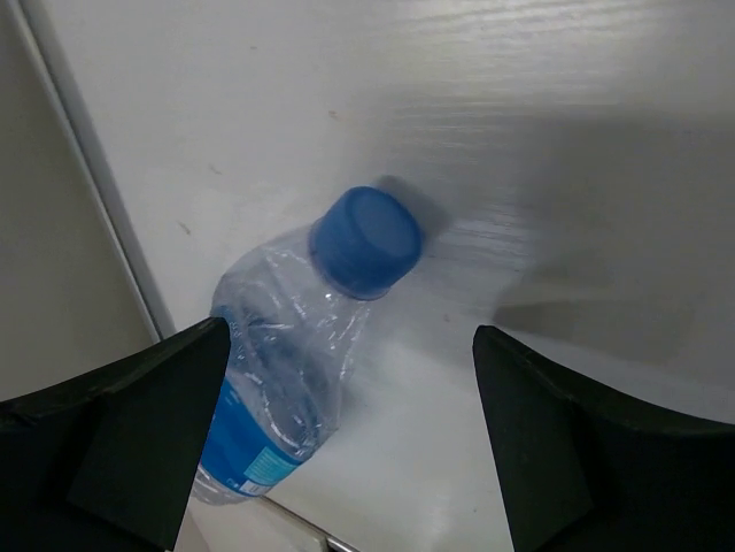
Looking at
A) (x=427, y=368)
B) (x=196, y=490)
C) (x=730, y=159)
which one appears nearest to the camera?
(x=730, y=159)

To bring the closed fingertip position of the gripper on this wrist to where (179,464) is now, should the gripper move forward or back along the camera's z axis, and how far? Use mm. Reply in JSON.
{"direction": "back", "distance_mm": 37}

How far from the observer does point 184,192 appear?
213 millimetres

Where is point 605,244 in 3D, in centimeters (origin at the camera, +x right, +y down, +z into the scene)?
(6.5, -1.0, 12.3)

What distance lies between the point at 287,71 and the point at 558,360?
132 millimetres

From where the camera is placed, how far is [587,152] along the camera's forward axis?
11.4 cm

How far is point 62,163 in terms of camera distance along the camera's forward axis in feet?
0.936

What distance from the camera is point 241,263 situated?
0.632ft

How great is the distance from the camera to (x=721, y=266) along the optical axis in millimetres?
111

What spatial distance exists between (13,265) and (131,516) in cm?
26.9

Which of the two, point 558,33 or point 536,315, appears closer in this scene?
point 558,33

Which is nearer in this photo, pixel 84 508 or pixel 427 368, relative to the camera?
pixel 84 508

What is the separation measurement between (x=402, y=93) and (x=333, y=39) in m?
0.027

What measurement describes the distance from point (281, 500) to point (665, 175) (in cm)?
33.4

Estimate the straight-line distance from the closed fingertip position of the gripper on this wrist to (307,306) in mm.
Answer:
25

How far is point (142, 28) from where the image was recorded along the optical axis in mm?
174

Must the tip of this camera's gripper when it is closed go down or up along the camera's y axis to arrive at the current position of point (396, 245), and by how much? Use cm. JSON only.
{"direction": "up", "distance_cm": 2.7}

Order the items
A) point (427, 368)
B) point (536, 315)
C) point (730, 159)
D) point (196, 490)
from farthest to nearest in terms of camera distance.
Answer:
point (196, 490), point (427, 368), point (536, 315), point (730, 159)

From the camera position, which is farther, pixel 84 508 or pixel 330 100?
pixel 330 100

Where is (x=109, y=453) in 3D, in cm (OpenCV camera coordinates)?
(-4.7, 3.2, 8.2)

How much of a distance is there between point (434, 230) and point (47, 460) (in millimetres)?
117

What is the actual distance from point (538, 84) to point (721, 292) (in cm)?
7.0

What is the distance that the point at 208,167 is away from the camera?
0.195 m

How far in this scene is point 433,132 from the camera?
0.133m

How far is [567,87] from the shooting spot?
0.109 meters

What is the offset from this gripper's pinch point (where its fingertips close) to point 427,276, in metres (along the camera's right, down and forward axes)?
(0.028, -0.018, 0.012)

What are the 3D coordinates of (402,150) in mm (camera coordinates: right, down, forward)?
(11, -41, 141)
